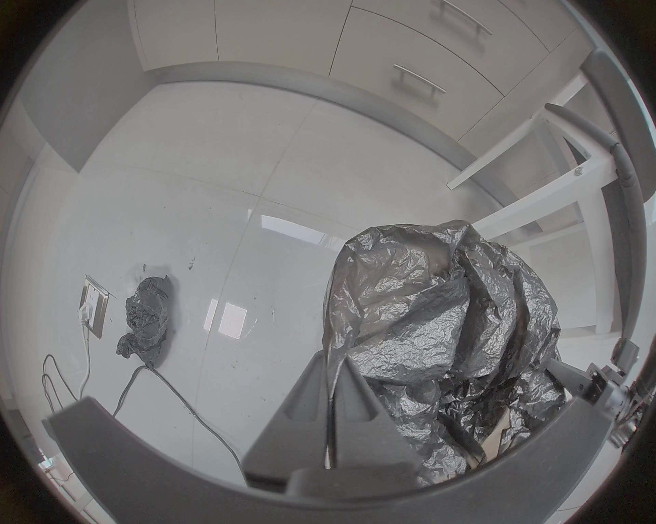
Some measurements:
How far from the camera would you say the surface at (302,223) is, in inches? 14.3 inches
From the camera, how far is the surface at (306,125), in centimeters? 43.3 centimeters
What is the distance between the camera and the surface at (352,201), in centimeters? 40.5 centimeters
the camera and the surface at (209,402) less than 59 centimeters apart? Yes
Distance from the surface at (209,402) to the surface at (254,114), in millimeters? 728 millimeters
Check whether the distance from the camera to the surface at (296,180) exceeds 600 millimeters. No
